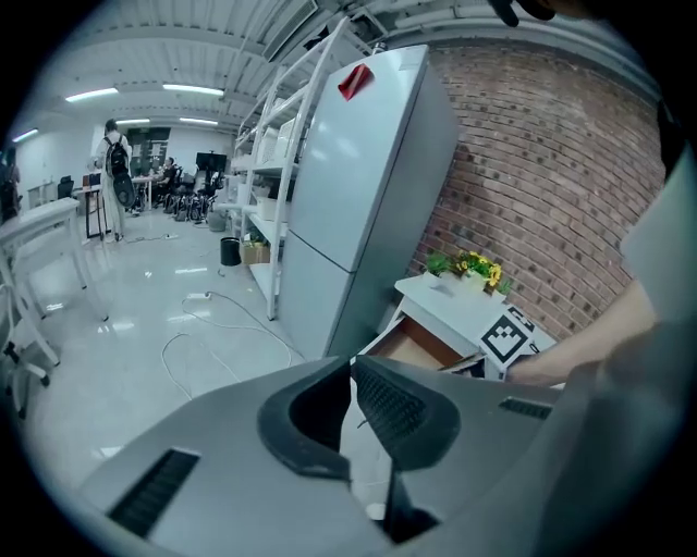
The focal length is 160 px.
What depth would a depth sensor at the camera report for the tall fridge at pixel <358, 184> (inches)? 18.7 inches
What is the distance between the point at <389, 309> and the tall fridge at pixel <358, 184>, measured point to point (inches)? 33.6 inches
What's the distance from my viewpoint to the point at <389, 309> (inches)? 43.6 inches
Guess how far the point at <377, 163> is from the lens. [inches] 16.5 inches
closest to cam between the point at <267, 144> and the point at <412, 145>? The point at <412, 145>
